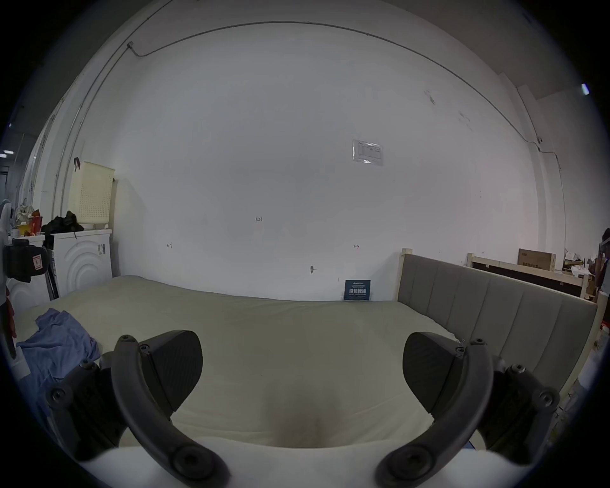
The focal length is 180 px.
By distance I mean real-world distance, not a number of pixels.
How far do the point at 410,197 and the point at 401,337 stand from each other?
3.115 ft

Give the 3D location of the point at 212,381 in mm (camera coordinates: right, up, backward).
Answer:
(-243, -361, -343)

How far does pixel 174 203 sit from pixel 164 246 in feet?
1.00

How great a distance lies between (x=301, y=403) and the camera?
1.047 ft

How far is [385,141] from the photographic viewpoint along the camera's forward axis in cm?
106.7

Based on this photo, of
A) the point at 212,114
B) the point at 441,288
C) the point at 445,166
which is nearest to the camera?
the point at 441,288

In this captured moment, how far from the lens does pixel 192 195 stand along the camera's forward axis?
99.1cm

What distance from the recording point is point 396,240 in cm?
112.7

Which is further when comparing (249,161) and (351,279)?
(351,279)

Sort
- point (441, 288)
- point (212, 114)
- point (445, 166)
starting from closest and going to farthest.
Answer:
point (441, 288), point (212, 114), point (445, 166)

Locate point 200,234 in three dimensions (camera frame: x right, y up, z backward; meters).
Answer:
(-0.662, 0.062, -1.017)

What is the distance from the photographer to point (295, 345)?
0.57 m

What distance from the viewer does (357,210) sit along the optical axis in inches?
42.87

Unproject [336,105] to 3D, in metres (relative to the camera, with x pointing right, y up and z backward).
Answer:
(0.223, 0.976, -1.014)

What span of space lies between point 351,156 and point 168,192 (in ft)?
4.13

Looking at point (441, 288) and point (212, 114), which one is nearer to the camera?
point (441, 288)

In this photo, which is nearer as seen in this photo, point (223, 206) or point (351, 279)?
point (223, 206)

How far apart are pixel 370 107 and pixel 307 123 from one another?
51.9 centimetres

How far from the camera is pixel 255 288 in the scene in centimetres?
106.6

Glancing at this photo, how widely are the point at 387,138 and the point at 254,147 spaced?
92.5cm

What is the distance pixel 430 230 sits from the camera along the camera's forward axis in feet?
3.77

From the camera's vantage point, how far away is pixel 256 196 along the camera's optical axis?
1029 millimetres

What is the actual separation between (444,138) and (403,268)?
49.33 inches
